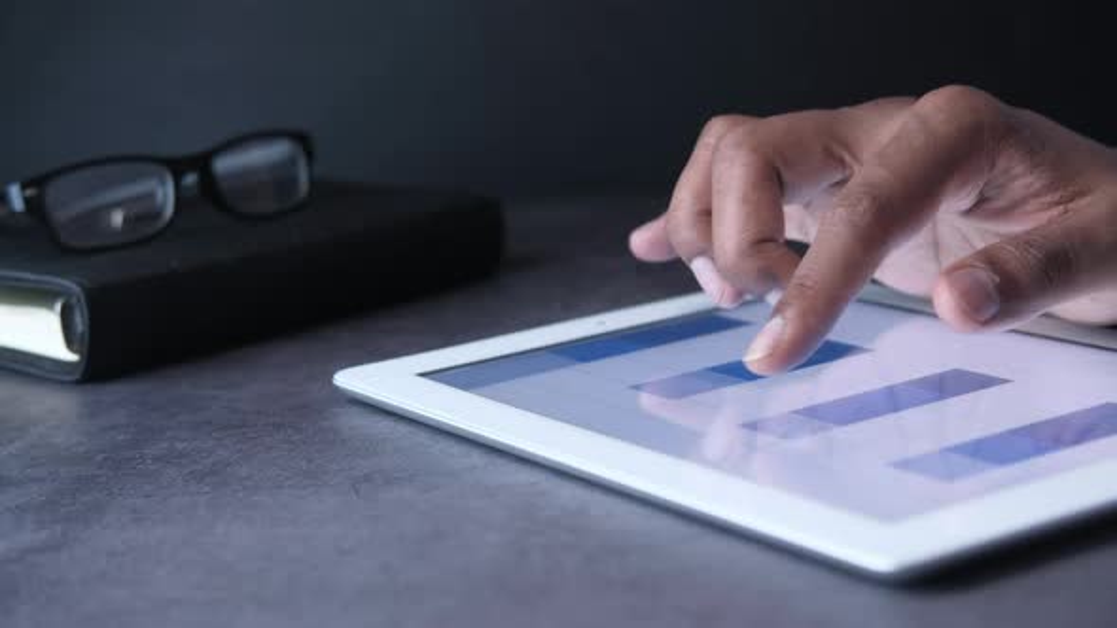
Along the viewing direction, how far away is the glasses lens near (x=110, y=203) in cm? Roughly is fine. 77 cm
Along the viewing direction, how far away is the surface at (x=797, y=470) in cm? Roughly is fine. 51 cm
Along the viewing direction, how far away is the surface at (x=163, y=180) in cm? Roughly is fine. 79 cm
Along the viewing direction, how far away is the surface at (x=443, y=282) in cm? Roughly is fine. 81 cm
